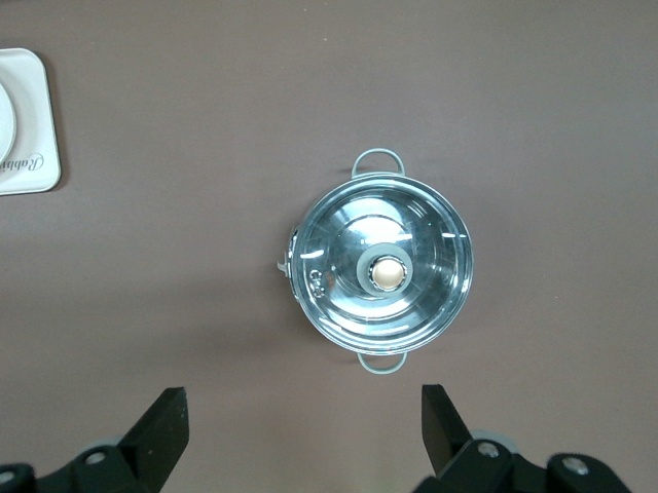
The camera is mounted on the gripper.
Fingertips: closer than 7 inches to the lidded pot at <380, 270>? (Y/N)
Answer "missing" if you can't see it.
N
